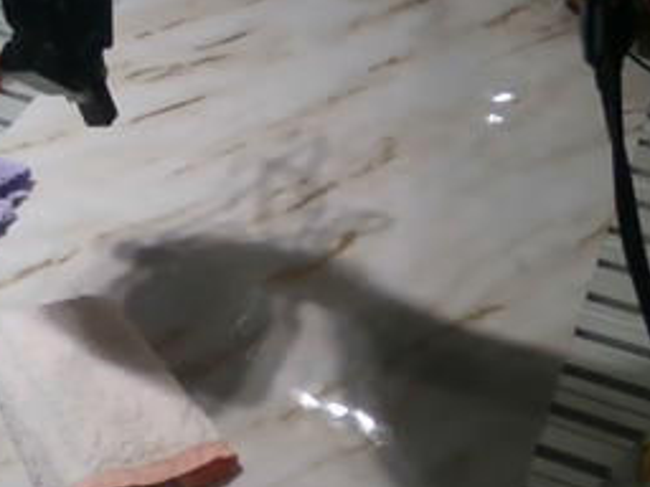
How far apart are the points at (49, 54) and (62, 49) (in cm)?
1.0
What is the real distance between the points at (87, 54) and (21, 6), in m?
0.082
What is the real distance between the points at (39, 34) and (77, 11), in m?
0.043
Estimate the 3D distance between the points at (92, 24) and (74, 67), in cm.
3.3
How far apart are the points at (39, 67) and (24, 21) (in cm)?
3.0
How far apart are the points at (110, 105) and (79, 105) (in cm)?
2.8
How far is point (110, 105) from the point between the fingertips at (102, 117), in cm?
1.2
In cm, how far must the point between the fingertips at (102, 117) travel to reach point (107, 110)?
1.5
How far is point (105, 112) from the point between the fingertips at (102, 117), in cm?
1.8
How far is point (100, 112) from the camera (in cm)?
83.0
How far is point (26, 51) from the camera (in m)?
0.748
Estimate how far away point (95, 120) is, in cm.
82.7
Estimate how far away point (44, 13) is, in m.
0.758
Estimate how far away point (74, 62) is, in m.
0.792
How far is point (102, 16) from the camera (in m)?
0.819
